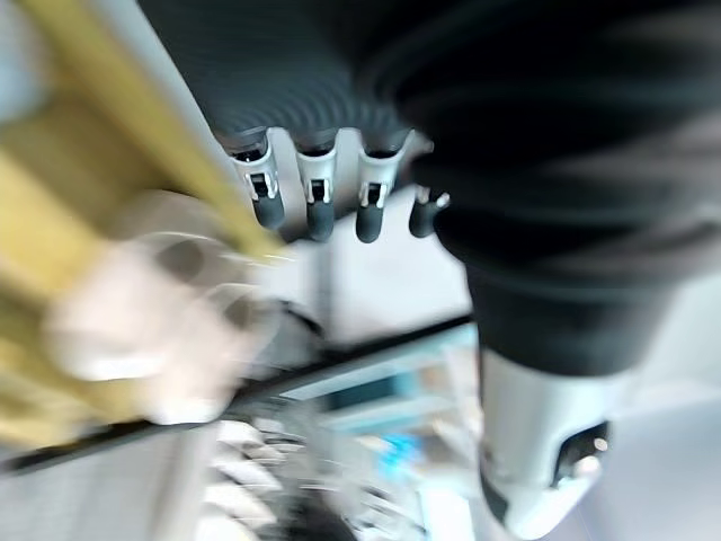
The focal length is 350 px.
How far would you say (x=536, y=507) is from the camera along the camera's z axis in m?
0.149

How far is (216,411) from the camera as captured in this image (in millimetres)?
343

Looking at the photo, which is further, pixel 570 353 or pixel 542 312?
pixel 570 353

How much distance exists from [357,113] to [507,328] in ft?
0.181

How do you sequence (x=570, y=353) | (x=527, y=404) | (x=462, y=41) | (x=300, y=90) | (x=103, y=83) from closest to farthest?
(x=462, y=41), (x=300, y=90), (x=570, y=353), (x=527, y=404), (x=103, y=83)

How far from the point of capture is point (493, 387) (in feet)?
0.378

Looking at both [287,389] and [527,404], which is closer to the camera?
[527,404]

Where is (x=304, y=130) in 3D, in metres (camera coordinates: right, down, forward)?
(-0.014, -0.036, 0.078)

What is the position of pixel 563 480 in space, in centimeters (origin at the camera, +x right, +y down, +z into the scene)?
(7.4, 7.1, 13.4)

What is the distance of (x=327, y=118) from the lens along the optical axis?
3.04 inches

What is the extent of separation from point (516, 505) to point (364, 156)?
158 mm

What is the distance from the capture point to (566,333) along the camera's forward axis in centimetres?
6.4

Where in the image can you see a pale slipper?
(136, 306)

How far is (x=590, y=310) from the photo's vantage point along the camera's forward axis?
0.202 ft

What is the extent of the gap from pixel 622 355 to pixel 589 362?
2.0 cm

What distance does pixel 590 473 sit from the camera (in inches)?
5.28

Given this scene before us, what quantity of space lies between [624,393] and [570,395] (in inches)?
0.78

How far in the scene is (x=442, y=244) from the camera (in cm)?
6.4
